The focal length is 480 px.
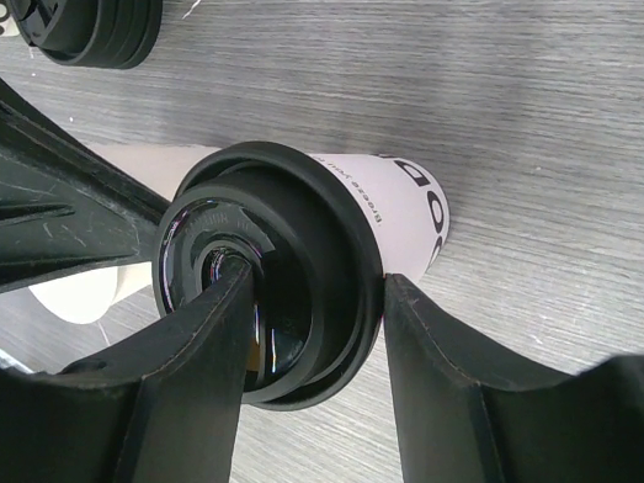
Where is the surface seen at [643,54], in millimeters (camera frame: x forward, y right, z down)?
(179, 122, -71)

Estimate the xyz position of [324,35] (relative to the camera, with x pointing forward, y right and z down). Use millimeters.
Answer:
(245, 1, -106)

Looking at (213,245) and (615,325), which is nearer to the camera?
(213,245)

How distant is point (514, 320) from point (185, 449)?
190 millimetres

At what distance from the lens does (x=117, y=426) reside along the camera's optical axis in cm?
5.5

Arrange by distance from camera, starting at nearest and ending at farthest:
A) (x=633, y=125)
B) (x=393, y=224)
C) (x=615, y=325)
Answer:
(x=393, y=224) → (x=633, y=125) → (x=615, y=325)

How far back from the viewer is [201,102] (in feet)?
0.988

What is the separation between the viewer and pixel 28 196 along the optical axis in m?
0.152

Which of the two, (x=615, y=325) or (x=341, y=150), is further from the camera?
(x=341, y=150)

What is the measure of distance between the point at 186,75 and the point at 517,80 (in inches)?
7.85

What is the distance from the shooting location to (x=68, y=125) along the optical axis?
0.380 metres

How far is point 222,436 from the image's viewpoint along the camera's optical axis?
0.110 meters

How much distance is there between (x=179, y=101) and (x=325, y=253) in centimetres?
21.9

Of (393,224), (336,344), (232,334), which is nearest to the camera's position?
(232,334)

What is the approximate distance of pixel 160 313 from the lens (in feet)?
0.549

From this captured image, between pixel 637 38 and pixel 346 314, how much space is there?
154 millimetres

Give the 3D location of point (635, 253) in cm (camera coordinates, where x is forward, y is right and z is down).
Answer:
(19.8, 13.0, 0.5)

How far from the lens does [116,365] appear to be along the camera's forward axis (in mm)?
76

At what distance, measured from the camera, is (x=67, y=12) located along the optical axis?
0.265 m

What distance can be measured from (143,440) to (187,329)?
3.4 cm

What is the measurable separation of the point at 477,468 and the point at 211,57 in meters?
0.280

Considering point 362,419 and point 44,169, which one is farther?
point 362,419

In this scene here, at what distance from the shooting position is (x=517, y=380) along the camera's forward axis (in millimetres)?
68
